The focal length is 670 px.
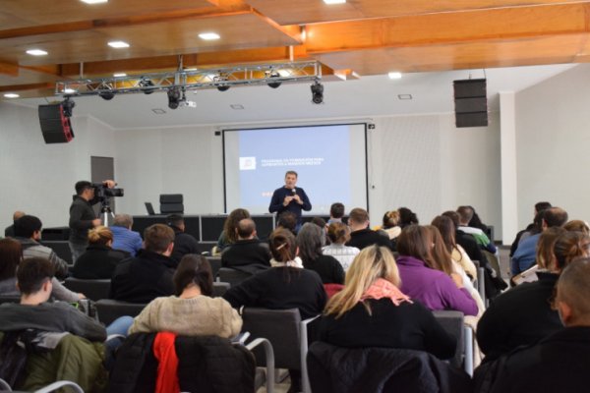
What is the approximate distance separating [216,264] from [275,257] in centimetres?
238

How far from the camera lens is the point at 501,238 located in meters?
12.5

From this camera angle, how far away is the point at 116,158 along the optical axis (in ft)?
47.9

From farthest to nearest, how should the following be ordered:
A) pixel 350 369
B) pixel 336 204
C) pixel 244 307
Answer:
pixel 336 204
pixel 244 307
pixel 350 369

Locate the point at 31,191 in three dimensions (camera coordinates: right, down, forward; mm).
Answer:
(-4968, -102, 12562)

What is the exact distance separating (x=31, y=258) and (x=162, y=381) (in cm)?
77

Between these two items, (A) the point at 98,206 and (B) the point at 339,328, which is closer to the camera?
(B) the point at 339,328

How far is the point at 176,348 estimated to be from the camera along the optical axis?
8.80 feet

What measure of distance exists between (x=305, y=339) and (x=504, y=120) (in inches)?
373

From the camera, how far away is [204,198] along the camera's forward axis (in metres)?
14.1

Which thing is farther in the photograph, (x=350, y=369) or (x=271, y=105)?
(x=271, y=105)

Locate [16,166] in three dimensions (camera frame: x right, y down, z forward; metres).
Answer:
(-5.10, -0.55, 12.18)

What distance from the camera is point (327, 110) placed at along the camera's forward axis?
1280 centimetres

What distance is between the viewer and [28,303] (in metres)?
2.77

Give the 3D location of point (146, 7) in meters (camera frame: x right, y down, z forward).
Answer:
(-1.24, -1.58, 5.54)

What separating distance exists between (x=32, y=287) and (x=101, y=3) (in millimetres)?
3299

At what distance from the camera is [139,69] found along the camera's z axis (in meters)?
9.30

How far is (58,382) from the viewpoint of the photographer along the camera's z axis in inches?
91.5

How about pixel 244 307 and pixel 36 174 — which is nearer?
pixel 244 307

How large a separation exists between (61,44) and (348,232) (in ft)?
13.4

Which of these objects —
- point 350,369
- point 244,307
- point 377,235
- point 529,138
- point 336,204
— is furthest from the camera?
point 529,138

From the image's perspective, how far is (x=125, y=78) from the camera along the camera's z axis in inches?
359

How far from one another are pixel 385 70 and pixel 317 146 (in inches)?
185
